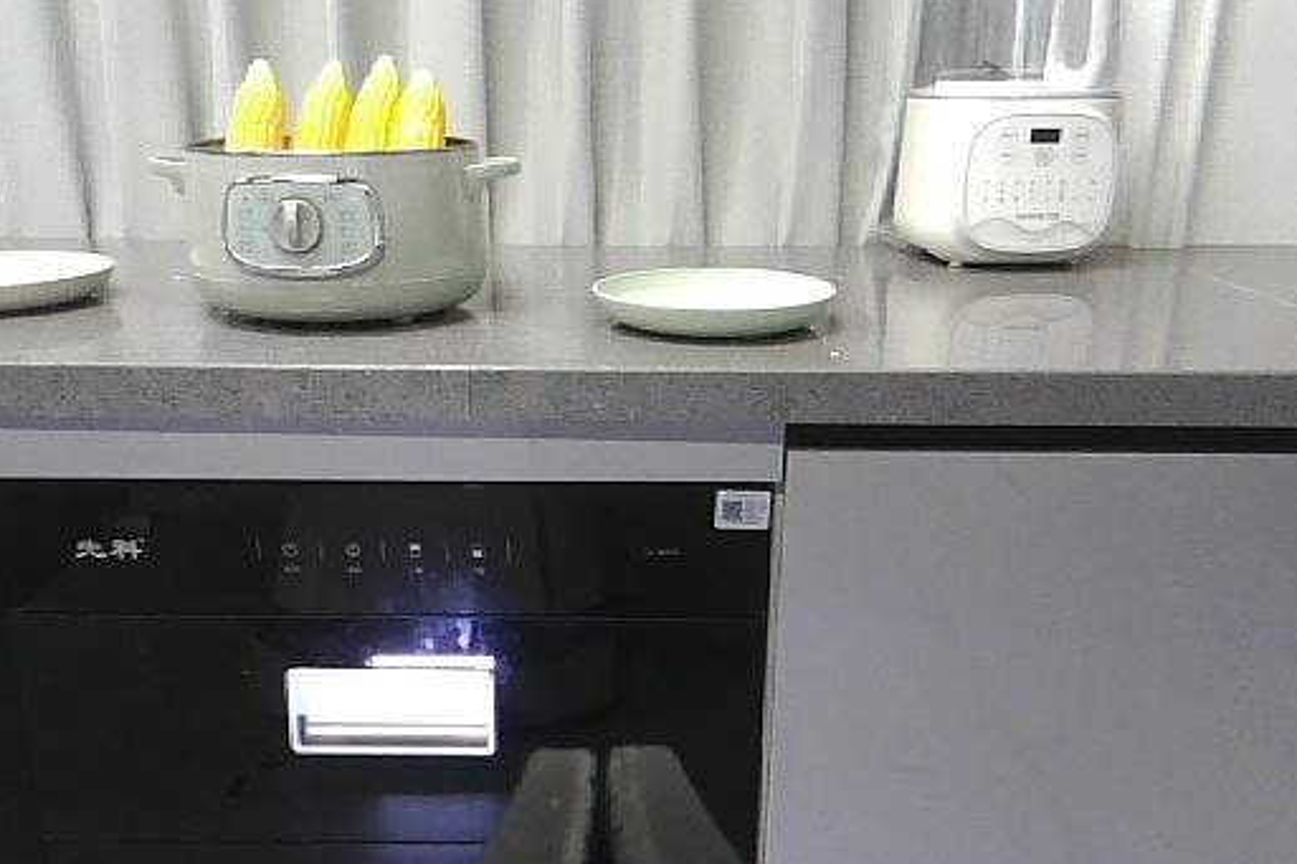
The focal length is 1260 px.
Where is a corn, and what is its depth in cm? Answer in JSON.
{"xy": [259, 100], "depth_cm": 107.2}
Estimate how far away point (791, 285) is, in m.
1.071
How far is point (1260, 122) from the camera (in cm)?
142.2
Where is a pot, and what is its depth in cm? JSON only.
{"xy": [348, 236], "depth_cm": 95.3}
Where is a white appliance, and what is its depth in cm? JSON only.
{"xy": [1006, 155], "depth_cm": 124.1}
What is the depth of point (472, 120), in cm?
143.9
